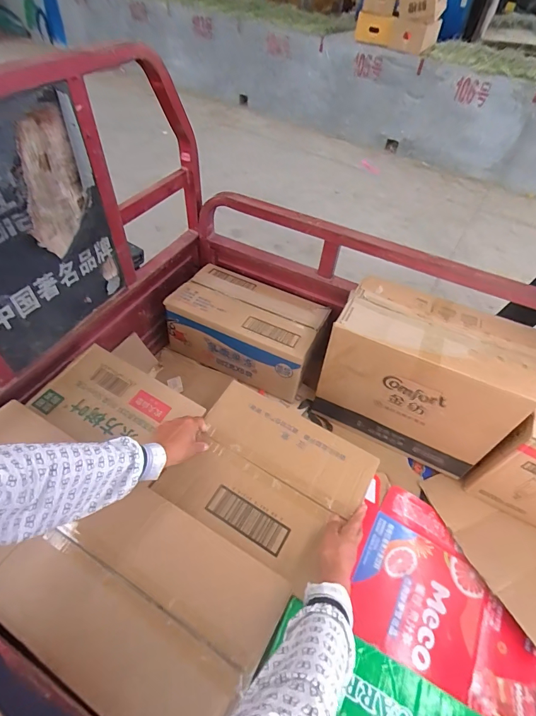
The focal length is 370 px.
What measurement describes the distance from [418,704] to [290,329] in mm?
762

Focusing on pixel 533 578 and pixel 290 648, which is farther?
pixel 533 578

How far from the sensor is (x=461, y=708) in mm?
545

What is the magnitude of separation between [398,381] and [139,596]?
63.3 cm

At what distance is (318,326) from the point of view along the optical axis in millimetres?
1018

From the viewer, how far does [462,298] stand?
0.876 m

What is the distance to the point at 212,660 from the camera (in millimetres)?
495

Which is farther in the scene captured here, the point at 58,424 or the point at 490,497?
the point at 490,497

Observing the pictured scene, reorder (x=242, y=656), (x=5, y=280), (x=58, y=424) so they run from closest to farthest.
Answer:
1. (x=242, y=656)
2. (x=5, y=280)
3. (x=58, y=424)

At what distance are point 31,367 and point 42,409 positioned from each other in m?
0.091

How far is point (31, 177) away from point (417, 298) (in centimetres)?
82.2

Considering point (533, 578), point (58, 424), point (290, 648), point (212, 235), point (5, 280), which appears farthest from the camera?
point (212, 235)

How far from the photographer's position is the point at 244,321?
1006mm

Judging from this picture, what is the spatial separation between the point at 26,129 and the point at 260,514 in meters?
0.767

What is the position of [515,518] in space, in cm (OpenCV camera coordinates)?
(60.7, 39.2, 91.2)

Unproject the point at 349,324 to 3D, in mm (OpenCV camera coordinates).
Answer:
(176, -73, 806)

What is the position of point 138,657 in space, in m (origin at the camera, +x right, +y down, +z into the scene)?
(-0.171, 0.395, 0.490)

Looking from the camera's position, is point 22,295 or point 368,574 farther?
point 368,574

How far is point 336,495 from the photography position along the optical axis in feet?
2.322

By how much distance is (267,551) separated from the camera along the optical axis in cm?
64.0

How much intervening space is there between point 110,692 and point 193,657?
0.343 ft

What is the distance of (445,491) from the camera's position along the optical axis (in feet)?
3.110

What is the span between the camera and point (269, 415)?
80.4 centimetres
